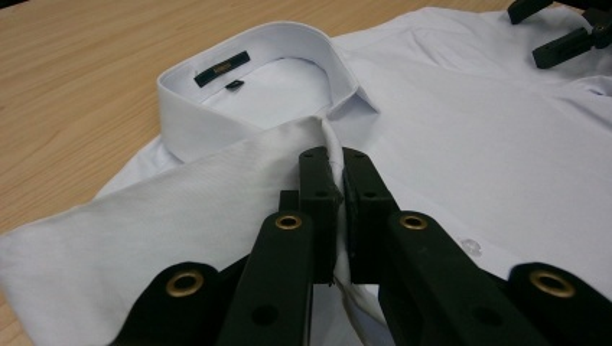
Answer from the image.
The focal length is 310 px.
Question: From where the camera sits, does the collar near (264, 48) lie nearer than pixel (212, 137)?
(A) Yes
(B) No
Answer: (B)

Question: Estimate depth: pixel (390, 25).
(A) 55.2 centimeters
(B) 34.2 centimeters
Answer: (B)

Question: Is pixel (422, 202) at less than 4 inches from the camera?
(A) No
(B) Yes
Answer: (A)

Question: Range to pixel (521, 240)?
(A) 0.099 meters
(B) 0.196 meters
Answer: (B)

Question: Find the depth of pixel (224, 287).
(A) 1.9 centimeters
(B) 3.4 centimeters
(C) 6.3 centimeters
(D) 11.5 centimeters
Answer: (C)

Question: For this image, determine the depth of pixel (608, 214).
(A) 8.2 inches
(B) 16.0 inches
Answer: (A)

